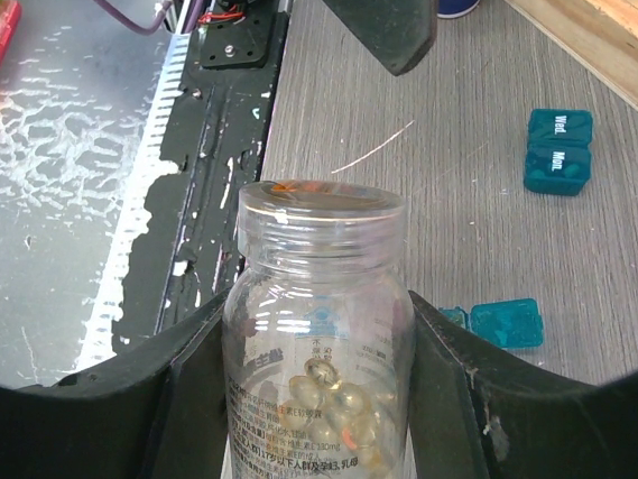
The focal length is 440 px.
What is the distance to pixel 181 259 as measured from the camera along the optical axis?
0.367m

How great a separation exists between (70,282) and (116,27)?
0.305m

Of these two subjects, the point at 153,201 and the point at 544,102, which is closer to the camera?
the point at 544,102

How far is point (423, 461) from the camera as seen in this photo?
107 mm

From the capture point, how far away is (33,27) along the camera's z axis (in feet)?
1.796

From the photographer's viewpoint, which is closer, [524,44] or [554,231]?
[554,231]

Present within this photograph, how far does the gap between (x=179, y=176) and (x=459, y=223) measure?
0.245 m

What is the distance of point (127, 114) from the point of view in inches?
17.60

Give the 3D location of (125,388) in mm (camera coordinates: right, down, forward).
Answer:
(-29, 22, 66)

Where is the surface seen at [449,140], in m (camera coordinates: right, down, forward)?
(0.103, -0.078, 0.346)

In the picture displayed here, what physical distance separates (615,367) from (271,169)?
285mm

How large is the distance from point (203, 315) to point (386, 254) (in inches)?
2.02

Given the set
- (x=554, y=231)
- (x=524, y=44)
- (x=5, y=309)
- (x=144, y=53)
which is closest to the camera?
(x=554, y=231)

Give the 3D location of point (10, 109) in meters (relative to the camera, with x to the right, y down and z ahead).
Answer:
(-0.347, -0.146, 0.498)

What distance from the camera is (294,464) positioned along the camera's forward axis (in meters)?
0.099

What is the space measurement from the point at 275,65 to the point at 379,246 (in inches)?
14.62

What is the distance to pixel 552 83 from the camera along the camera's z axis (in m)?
0.340

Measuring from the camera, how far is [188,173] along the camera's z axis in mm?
399

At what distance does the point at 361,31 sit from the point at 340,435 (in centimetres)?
10.0

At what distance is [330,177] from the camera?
361 millimetres

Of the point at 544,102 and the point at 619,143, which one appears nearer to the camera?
the point at 619,143

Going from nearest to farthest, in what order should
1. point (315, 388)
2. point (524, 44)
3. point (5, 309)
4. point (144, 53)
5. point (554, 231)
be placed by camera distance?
point (315, 388), point (554, 231), point (524, 44), point (5, 309), point (144, 53)

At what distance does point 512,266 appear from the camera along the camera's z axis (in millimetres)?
297
